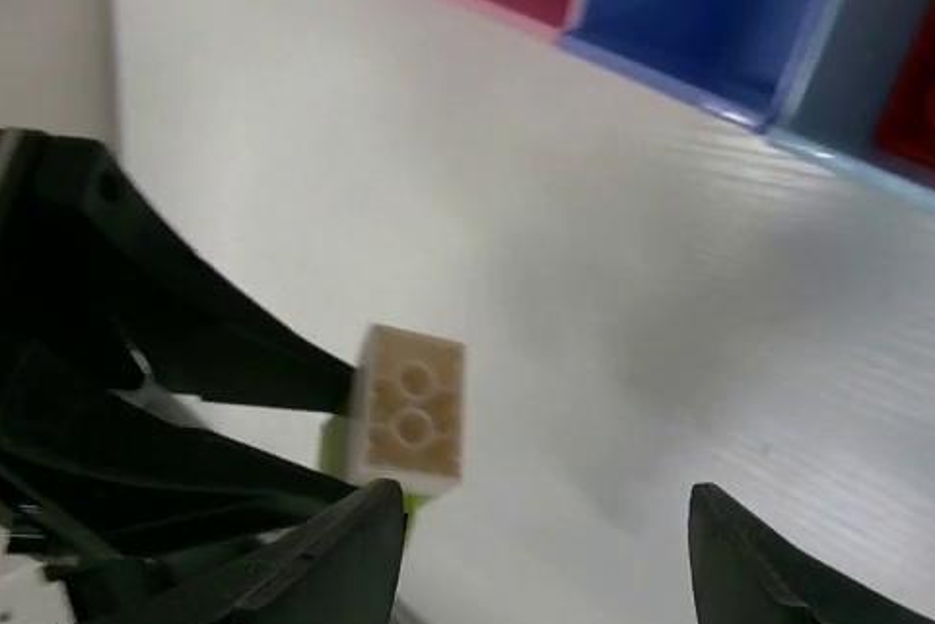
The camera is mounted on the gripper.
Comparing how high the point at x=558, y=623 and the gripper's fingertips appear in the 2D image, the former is lower.
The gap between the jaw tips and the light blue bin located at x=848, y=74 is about 12.7 cm.
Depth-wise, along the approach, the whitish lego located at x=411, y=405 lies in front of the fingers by 6.7 cm.
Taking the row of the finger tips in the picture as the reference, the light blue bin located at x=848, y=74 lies above it.
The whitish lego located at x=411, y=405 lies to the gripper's left.
